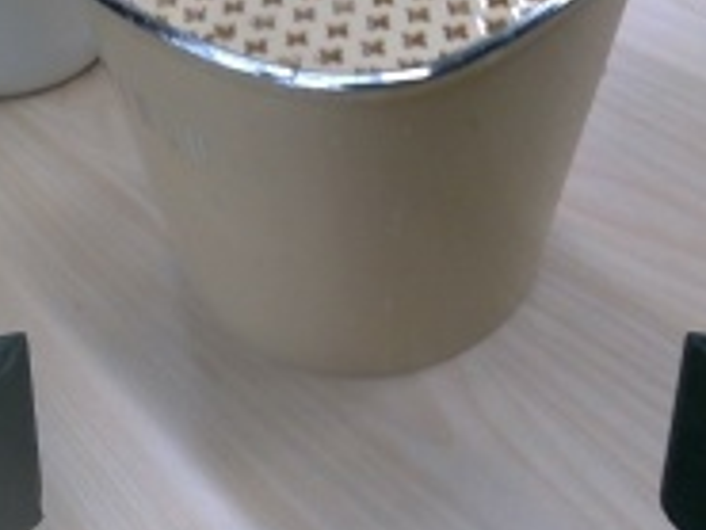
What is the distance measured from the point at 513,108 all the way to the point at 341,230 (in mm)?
52

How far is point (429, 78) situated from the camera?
173mm

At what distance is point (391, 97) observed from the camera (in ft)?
0.579

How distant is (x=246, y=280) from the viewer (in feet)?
0.838

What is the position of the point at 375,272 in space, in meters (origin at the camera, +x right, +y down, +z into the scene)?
(0.006, 0.002, 0.235)

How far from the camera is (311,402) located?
10.72 inches

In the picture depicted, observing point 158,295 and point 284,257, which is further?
point 158,295

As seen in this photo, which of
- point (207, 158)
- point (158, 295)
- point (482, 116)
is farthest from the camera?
point (158, 295)

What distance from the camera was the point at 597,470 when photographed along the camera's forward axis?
0.835 feet

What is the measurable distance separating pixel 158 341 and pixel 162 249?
44mm

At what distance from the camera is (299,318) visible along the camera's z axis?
0.847 ft

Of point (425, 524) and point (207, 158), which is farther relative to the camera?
point (425, 524)

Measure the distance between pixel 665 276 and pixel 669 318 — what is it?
19mm

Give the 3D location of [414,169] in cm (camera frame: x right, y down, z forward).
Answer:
(1.4, -2.2, 20.1)

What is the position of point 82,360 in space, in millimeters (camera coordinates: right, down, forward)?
(-96, 34, 286)

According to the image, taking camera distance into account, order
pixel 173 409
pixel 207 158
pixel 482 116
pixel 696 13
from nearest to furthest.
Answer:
pixel 482 116 < pixel 207 158 < pixel 173 409 < pixel 696 13

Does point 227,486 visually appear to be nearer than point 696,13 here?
Yes

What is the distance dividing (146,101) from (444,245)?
3.51 inches

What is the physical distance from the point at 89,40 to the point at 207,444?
218mm

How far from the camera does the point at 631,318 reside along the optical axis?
0.958 ft

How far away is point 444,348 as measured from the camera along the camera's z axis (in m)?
0.275

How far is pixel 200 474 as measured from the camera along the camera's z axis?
0.838 feet

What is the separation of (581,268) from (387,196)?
0.408ft
